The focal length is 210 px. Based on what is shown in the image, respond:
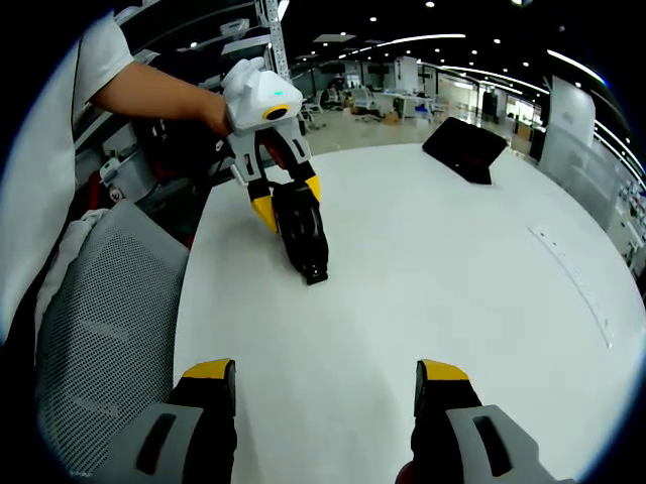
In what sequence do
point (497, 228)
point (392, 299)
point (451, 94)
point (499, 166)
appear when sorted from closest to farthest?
point (392, 299), point (497, 228), point (499, 166), point (451, 94)

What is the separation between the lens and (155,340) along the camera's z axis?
0.626ft

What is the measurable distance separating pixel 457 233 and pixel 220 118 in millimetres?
356

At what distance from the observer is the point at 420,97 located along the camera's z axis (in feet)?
10.829

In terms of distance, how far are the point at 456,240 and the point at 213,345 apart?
33.2 centimetres

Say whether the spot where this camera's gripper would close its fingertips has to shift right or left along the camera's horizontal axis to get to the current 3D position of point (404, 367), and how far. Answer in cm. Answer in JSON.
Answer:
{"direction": "right", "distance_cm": 6.5}

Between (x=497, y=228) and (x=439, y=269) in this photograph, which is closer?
(x=439, y=269)

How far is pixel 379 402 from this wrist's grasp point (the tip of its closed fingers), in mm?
72

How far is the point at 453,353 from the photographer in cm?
16.0

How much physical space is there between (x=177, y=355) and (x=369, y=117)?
15.569 ft

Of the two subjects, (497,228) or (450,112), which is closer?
(497,228)

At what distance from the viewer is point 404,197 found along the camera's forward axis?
1.130ft

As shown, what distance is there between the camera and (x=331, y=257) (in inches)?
10.24

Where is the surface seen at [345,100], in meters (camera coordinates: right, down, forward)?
(0.445, -3.559, 3.879)

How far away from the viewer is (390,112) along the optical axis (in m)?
3.397

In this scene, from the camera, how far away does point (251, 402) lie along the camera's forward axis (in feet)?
0.480

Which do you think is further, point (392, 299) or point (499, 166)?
point (499, 166)

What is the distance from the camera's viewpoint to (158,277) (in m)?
0.239

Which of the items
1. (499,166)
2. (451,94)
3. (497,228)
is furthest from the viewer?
(451,94)

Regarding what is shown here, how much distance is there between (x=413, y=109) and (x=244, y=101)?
15.839 feet

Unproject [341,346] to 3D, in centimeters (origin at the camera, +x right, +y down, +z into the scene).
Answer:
(1.4, 8.1, 18.2)

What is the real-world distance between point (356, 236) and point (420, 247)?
0.086m

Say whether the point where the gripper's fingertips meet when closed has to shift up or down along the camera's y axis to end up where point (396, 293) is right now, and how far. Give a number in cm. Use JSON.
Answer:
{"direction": "up", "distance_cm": 2.3}

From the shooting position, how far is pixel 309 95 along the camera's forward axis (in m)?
4.180

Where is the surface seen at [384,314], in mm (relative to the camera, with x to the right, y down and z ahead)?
(57, 56, 201)

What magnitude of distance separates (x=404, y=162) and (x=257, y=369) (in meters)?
0.502

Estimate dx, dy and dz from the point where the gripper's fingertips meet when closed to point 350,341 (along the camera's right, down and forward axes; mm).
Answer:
(19, 16, 59)
